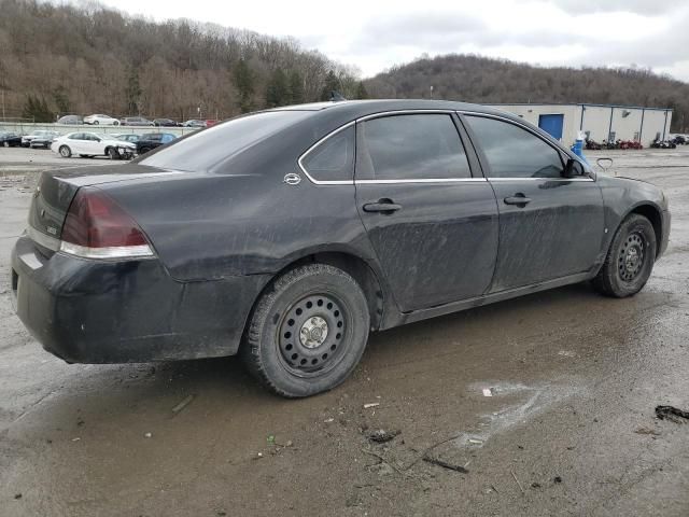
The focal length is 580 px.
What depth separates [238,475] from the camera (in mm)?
2594

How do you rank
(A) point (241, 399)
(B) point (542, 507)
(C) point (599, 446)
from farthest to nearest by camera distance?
(A) point (241, 399) → (C) point (599, 446) → (B) point (542, 507)

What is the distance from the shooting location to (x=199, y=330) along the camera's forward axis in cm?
286

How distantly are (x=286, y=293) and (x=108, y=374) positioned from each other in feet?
4.66

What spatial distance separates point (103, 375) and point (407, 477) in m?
2.10

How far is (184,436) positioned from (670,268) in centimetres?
554

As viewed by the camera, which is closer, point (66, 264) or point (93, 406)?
point (66, 264)

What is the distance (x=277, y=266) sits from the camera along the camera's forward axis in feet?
9.80

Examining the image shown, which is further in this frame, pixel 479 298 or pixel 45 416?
pixel 479 298

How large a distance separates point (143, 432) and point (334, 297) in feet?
4.01

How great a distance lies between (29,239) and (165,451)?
1.42m

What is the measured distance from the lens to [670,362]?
381 cm

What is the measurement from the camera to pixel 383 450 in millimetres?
2768

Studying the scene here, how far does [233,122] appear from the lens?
404cm

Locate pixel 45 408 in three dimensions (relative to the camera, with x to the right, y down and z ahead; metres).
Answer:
(-1.64, 0.83, 3.20)

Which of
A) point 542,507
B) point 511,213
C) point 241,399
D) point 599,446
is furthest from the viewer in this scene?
point 511,213

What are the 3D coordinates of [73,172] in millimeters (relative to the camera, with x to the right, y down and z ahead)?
(-1479, -467, 3176)

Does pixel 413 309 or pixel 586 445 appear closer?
pixel 586 445

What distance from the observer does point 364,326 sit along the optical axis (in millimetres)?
3451

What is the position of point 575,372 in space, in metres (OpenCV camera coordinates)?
(1.46, 0.72, 3.67)

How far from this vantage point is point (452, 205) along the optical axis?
12.0 feet

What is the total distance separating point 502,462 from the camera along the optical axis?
2.67m

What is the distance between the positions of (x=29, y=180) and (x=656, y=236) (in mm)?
15877
